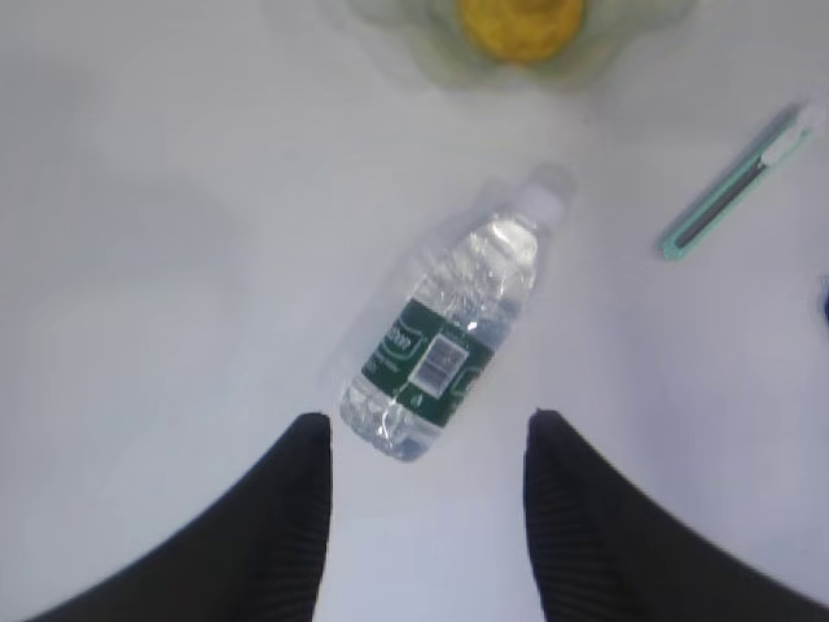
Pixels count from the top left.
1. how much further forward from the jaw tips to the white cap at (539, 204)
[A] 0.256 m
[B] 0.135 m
[A] 0.256 m
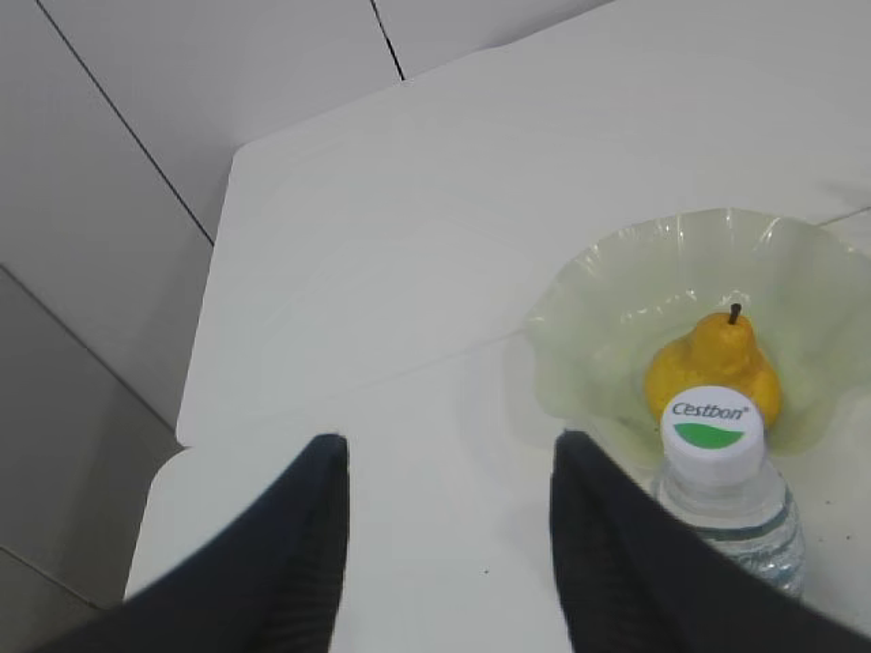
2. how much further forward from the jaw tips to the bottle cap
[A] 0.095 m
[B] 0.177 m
[A] 0.095 m
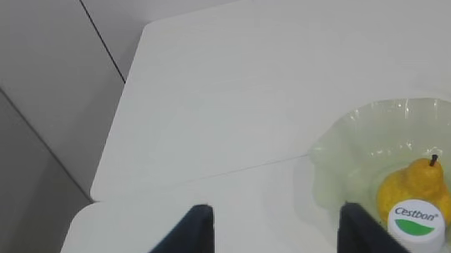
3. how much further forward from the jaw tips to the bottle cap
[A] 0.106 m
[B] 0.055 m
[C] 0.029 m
[A] 0.106 m
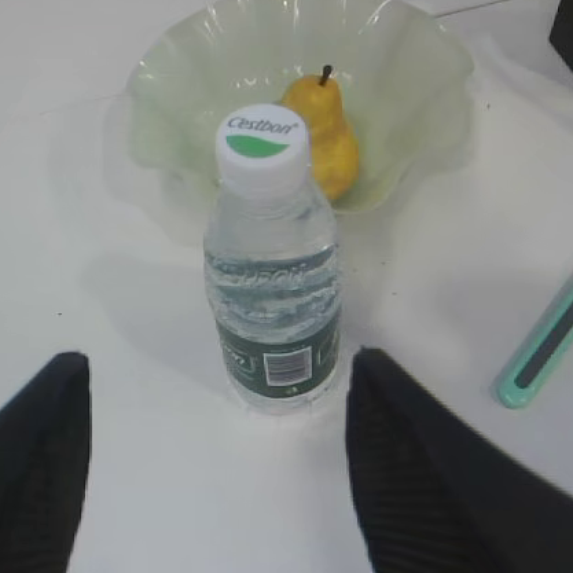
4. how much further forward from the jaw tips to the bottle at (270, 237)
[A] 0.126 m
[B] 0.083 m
[A] 0.126 m
